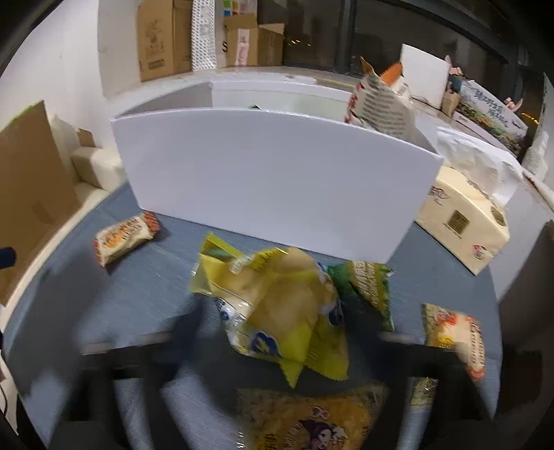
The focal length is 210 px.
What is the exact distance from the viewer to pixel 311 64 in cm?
64.3

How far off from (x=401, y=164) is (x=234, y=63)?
74.3cm

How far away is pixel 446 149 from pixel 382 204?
0.515 feet

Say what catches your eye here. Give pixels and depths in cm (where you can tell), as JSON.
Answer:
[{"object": "yellow chip bag", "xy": [287, 308]}, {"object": "white box", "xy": [277, 180], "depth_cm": 14.6}]

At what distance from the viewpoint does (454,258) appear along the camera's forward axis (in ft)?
0.64

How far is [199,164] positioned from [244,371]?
15.5 cm

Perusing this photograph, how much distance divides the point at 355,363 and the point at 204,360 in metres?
0.11

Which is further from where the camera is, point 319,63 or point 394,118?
point 319,63

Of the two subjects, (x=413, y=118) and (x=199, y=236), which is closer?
(x=413, y=118)

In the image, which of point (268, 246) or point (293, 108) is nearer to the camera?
point (268, 246)

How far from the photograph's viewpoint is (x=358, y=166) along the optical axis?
4.71 inches

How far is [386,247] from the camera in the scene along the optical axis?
0.536ft

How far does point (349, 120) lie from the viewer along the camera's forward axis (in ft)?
0.38

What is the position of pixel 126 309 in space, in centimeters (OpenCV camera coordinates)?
(-12.4, 6.0, 14.2)

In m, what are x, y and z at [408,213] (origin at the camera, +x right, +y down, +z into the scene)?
(0.098, -0.019, 0.132)

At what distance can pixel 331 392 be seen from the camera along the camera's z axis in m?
0.11

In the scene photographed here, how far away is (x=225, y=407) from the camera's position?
104 mm

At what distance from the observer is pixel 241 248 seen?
0.19 m
